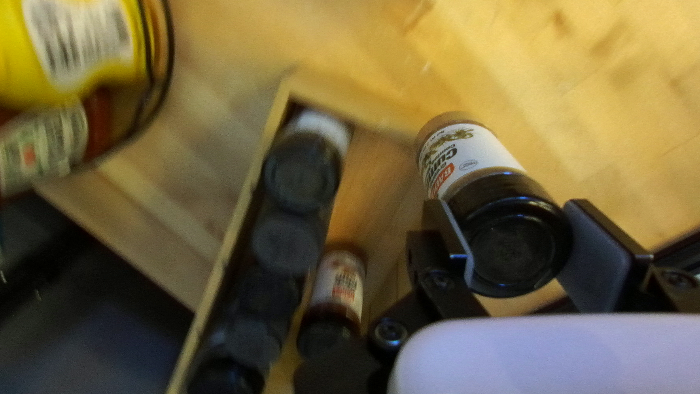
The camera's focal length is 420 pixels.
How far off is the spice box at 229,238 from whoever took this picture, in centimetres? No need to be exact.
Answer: 29
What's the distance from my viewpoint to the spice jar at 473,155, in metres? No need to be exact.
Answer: 0.18
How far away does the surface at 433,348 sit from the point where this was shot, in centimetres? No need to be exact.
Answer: 8
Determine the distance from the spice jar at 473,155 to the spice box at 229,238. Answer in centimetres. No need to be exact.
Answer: 18
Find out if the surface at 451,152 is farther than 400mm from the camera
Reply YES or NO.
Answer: NO.
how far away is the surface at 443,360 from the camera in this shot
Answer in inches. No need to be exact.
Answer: 3
